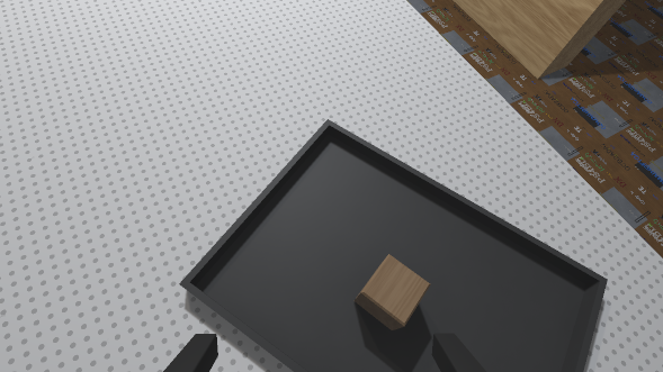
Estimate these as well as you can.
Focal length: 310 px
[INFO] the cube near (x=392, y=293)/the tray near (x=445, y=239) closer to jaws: the cube
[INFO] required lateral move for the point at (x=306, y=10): left
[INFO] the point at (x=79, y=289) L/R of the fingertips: left
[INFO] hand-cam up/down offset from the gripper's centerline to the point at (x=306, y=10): up 0.267 meters
